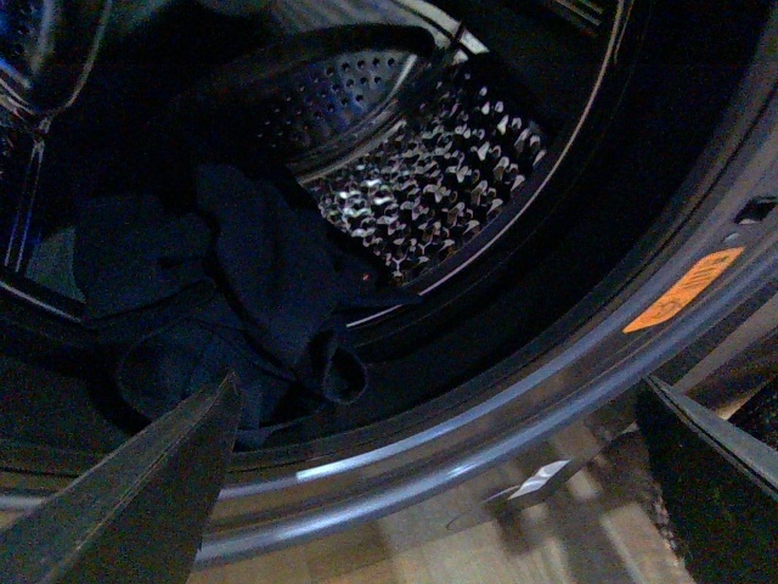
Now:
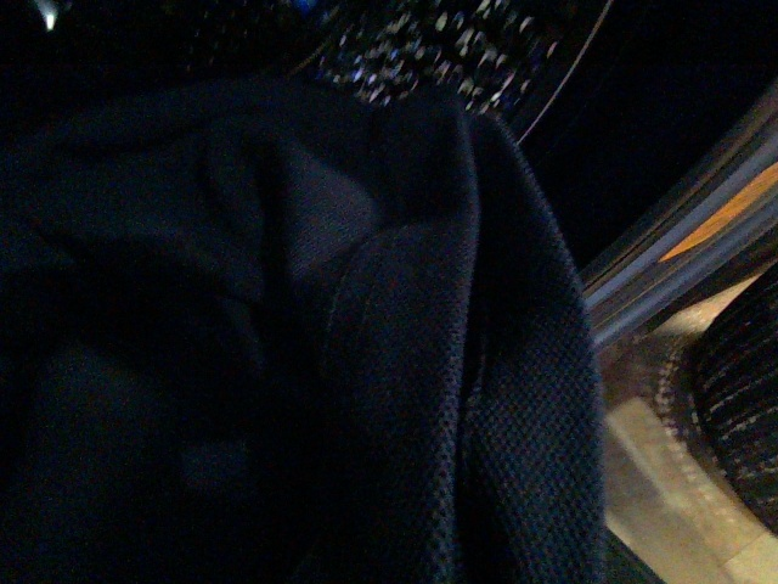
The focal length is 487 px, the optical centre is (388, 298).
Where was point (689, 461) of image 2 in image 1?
[686, 579]
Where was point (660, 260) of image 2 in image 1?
[623, 329]
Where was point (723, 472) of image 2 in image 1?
out of view
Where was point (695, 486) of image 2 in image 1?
out of view
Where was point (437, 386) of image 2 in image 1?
on the gripper
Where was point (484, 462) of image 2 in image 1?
on the gripper
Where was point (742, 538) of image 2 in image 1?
out of view
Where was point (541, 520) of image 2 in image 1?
on the gripper
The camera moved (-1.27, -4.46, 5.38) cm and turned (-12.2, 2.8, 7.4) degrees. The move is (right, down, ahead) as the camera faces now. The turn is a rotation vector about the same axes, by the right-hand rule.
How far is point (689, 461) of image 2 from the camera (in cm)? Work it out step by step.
In image 1: (686, 579)
Lens distortion: small
With the camera's turn undone = (686, 579) rotated by (12.2, -2.8, -7.4) degrees = (655, 415)
Shift in y = 415 - 461 = -46 px
Pixels from centre = 415 - 298 = 117 px
Depth = (focal length * move down - pixels from centre * move ahead) / shift = (487 * (-4.46) - 117 * 5.38) / (-46) = (-2172.02 - 629.46) / (-46) = -2801.48 / (-46) = 60.9 cm
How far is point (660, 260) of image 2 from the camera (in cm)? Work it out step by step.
In image 1: (623, 329)
Lens distortion: small
With the camera's turn undone = (623, 329) rotated by (12.2, -2.8, -7.4) degrees = (593, 196)
Shift in x = 593 - 660 = -67 px
Pixels from centre = 593 - 388 = 205 px
Depth = (focal length * move right - pixels from centre * move ahead) / shift = (487 * (-1.27) - 205 * 5.38) / (-67) = (-618.49 - 1102.9) / (-67) = -1721.39 / (-67) = 25.7 cm
